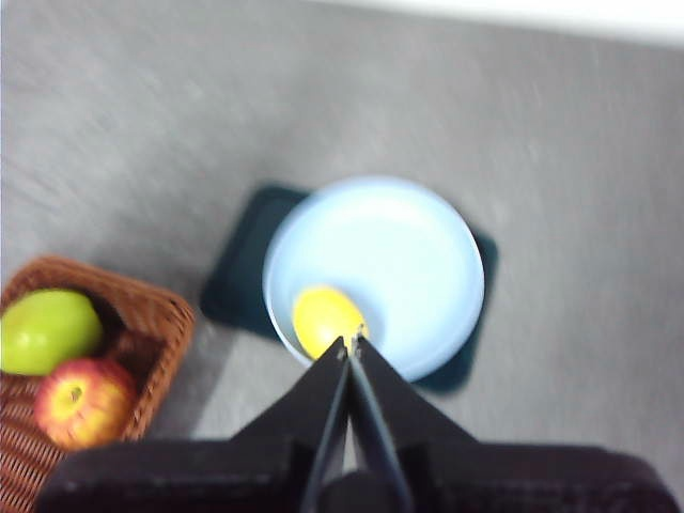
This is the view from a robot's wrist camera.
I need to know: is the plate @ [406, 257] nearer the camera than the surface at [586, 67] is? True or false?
true

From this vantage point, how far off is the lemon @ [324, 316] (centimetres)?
39 centimeters

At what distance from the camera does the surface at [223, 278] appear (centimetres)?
48 centimeters

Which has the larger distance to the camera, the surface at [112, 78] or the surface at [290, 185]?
the surface at [112, 78]

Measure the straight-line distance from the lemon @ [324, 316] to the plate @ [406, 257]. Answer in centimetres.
11 centimeters

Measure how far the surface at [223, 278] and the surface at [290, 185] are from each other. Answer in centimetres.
12 centimeters

